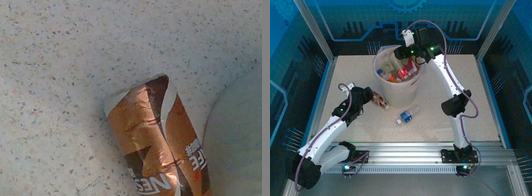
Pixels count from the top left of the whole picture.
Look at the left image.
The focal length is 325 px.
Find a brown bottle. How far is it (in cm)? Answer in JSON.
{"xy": [159, 172], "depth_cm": 22.7}
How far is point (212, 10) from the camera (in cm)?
37.4
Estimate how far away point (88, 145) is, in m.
0.265
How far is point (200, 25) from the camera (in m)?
0.359
